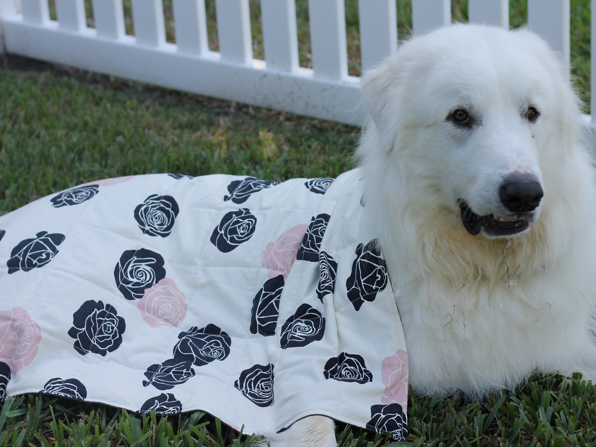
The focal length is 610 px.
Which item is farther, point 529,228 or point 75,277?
point 75,277

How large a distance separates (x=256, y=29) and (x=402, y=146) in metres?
5.02

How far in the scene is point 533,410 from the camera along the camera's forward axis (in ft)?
7.51

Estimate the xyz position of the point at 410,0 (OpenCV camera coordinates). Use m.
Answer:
(1.23, -2.44, 6.65)

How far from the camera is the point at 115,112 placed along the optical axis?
5.39 m

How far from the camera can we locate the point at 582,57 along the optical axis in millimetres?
5548

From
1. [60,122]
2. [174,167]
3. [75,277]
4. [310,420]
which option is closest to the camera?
[310,420]

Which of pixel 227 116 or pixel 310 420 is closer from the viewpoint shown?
pixel 310 420

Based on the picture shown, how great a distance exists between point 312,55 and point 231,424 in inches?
143

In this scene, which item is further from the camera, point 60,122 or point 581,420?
point 60,122

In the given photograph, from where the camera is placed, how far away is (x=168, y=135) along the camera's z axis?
4957mm

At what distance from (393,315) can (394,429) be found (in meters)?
0.40

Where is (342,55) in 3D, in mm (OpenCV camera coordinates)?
(351, -1338, 4852)

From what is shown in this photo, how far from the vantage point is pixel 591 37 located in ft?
13.2

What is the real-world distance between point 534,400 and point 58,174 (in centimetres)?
339

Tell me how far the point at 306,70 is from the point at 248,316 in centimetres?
305

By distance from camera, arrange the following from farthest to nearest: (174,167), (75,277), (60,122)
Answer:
(60,122) → (174,167) → (75,277)

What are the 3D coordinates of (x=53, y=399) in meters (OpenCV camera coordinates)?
(-0.97, 0.69, 2.39)

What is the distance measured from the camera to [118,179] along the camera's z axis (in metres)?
3.03

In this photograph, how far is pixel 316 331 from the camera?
234cm

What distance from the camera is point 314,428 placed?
206 centimetres

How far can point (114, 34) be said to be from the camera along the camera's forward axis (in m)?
6.00

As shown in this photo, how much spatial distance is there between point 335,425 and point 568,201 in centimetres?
117
